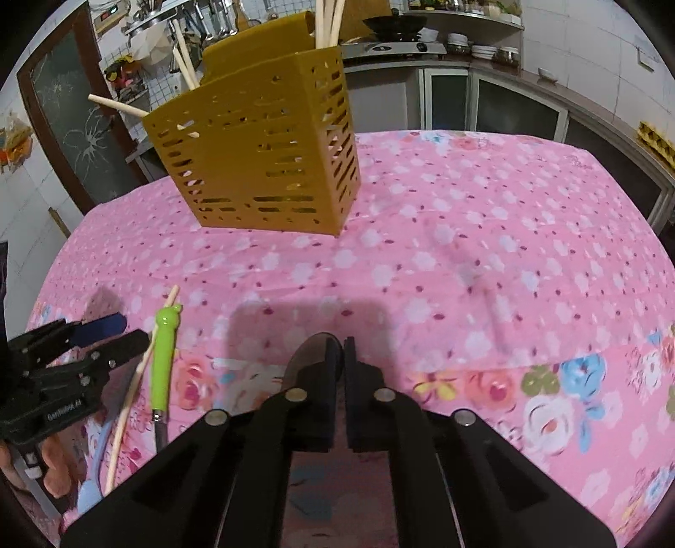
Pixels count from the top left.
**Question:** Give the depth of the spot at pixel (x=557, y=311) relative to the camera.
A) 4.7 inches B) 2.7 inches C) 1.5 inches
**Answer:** A) 4.7 inches

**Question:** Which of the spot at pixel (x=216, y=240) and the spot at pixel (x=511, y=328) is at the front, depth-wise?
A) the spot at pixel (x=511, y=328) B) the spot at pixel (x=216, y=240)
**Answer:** A) the spot at pixel (x=511, y=328)

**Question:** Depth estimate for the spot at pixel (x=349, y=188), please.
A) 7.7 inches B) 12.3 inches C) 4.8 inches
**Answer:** A) 7.7 inches

